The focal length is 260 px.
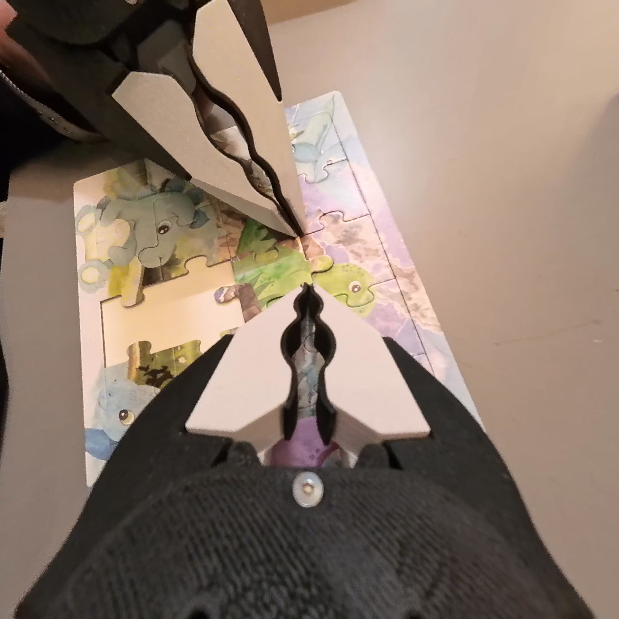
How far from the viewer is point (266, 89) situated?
4.83 inches

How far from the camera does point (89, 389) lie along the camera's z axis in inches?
6.37

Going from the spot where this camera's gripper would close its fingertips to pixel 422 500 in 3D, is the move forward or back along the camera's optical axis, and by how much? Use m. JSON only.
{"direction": "back", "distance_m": 0.104}

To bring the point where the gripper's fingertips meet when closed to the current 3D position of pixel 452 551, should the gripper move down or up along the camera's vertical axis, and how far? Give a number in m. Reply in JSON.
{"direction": "down", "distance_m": 0.054}

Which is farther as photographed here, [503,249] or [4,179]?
[4,179]

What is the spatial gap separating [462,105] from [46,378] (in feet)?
1.08

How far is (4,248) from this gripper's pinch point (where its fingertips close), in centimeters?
23.9

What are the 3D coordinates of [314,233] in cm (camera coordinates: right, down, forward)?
(0.3, -4.9, 16.8)

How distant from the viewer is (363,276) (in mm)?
157

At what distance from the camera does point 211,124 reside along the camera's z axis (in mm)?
200

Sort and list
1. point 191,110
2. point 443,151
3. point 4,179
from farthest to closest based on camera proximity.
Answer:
point 4,179
point 443,151
point 191,110

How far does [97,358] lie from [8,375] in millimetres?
64

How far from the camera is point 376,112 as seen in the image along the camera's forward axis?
184 millimetres

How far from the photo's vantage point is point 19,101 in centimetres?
18.6

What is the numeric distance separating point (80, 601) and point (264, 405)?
0.137 ft

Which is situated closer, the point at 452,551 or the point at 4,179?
the point at 452,551

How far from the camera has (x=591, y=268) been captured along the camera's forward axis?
142 millimetres

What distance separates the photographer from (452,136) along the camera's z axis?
0.17m

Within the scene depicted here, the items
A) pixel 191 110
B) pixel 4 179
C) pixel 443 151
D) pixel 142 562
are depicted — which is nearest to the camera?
pixel 142 562

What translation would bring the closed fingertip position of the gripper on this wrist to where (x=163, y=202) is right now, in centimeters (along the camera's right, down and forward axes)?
(-10.6, -6.3, 3.6)

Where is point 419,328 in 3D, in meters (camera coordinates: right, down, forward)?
(0.062, 0.011, 0.146)

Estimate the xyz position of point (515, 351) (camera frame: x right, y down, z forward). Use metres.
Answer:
(0.109, 0.022, 0.137)

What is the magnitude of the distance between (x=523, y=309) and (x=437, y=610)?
0.15 m

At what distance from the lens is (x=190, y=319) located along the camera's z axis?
16.5cm

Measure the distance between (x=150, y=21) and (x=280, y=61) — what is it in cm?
13.4

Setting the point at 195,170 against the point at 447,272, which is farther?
the point at 447,272

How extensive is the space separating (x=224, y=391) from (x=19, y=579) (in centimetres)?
19.4
